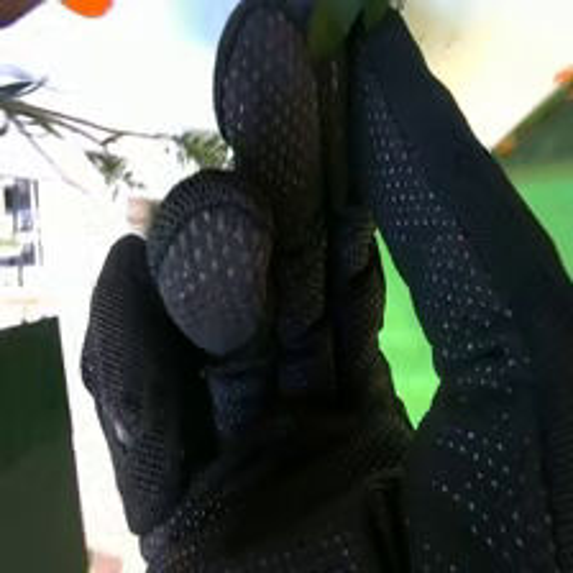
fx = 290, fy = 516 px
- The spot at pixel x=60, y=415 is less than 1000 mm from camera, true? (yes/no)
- yes
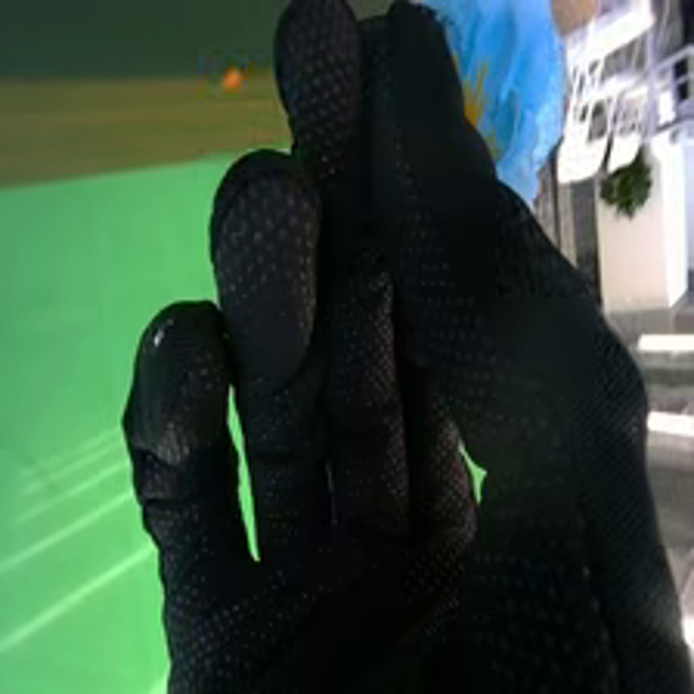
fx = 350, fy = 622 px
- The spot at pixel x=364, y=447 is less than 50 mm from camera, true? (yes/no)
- no
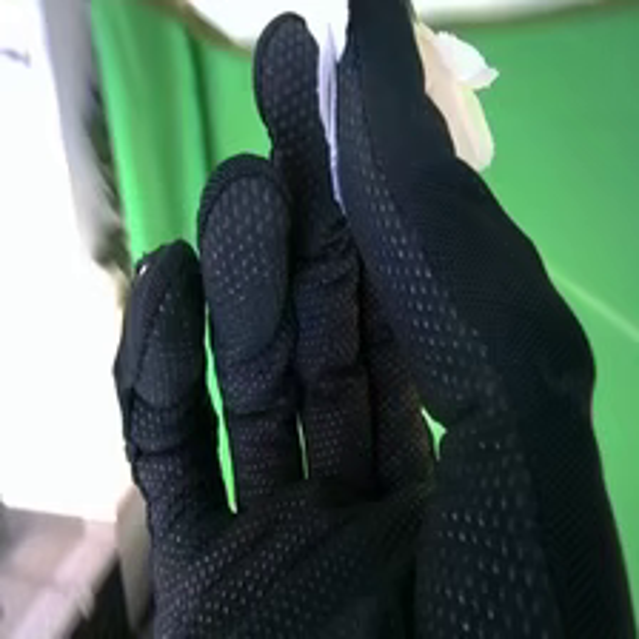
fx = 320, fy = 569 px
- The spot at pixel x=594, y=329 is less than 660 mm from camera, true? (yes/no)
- yes
